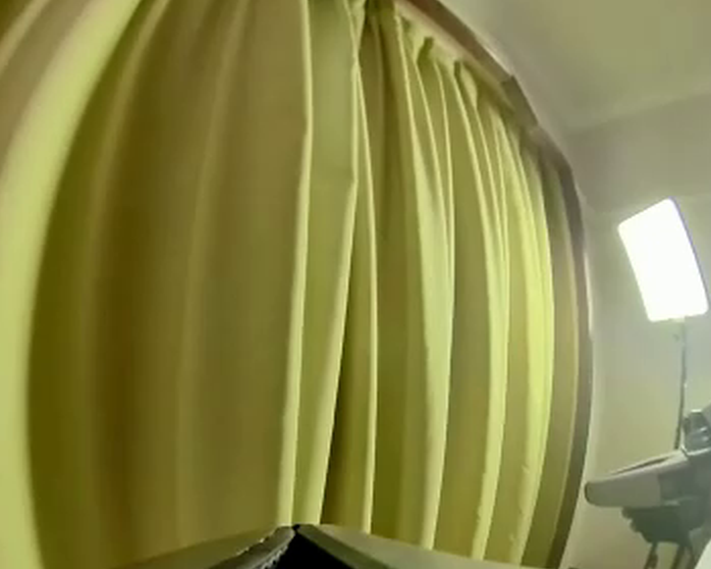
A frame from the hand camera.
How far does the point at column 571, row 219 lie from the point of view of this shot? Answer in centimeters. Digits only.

134.4

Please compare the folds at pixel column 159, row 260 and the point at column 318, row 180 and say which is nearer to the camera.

folds at pixel column 159, row 260

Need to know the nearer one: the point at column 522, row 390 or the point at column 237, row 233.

point at column 237, row 233

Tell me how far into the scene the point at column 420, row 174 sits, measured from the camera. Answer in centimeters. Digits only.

74.8

